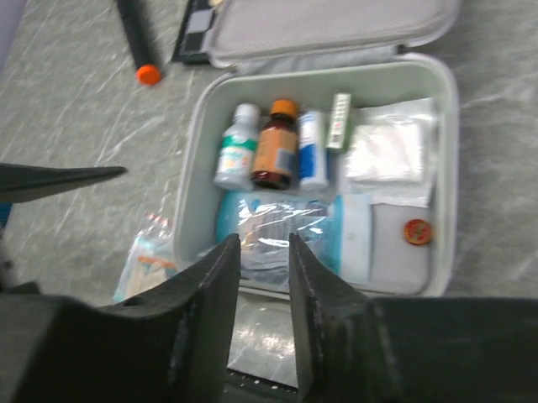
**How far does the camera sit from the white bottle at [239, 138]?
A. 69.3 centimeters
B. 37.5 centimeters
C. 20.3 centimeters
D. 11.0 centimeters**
B

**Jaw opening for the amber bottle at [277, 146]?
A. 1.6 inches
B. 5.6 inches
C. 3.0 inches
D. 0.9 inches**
A

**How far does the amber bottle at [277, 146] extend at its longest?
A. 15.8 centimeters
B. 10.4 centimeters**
B

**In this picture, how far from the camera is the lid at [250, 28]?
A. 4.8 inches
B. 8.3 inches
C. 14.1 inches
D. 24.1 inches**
C

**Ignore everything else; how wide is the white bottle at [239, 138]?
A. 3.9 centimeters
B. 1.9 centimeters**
A

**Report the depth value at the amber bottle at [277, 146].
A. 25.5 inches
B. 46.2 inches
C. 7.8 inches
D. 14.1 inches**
D

